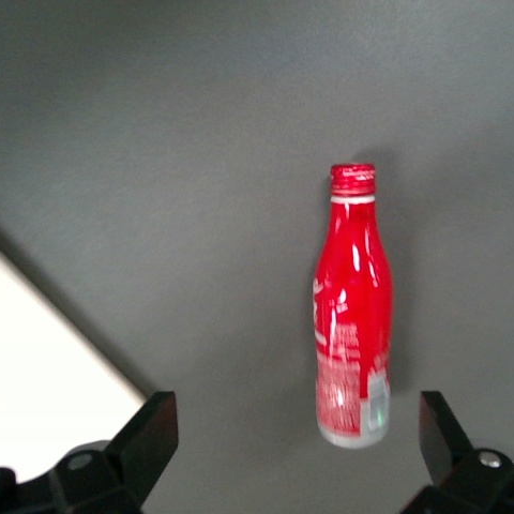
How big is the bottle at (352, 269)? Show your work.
Real span ≈ 18.1 cm
Opposite edges: (352, 164), (352, 447)
Apparent span = 447 − 164 = 283 px
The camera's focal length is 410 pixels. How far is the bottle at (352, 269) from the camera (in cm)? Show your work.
Depth = focal length × real span ÷ apparent span = 410 × 18.1 ÷ 283 = 26.2 cm
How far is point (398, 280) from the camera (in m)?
0.292
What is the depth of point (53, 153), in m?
0.273
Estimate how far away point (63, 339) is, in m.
0.305
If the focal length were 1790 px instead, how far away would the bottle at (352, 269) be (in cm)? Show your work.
Depth = focal length × real span ÷ apparent span = 1790 × 18.1 ÷ 283 = 114.5 cm
